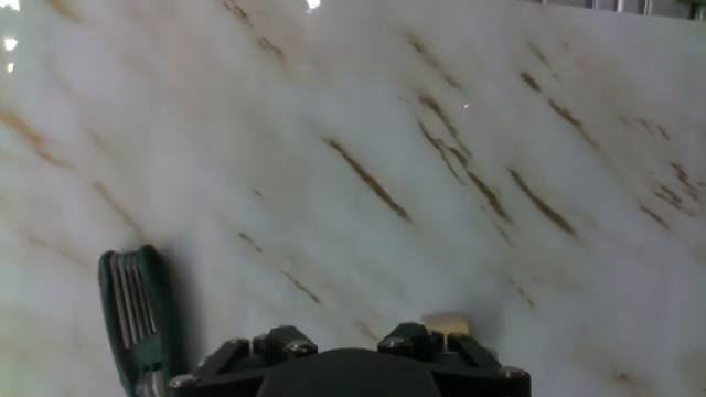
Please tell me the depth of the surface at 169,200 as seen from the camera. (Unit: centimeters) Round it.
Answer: 37 cm or so.
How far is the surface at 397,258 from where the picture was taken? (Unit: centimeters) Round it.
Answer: It's about 38 cm away.
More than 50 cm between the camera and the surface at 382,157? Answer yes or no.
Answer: no
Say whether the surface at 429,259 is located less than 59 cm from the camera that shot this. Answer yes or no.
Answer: yes
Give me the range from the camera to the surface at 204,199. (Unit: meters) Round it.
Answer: Close to 0.37 m.
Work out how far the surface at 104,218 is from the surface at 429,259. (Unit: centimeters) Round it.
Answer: 24 cm
